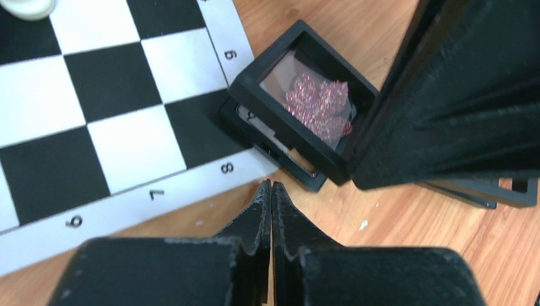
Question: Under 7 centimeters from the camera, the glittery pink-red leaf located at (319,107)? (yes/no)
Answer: No

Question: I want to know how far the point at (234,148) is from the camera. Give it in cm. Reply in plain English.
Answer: It's roughly 15.0 centimeters from the lens.

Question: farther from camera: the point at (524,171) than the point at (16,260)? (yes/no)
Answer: No

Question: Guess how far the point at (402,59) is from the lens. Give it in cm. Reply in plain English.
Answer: About 9.7 centimeters.

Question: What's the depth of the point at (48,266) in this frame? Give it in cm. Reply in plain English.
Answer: Estimated at 12.0 centimeters.

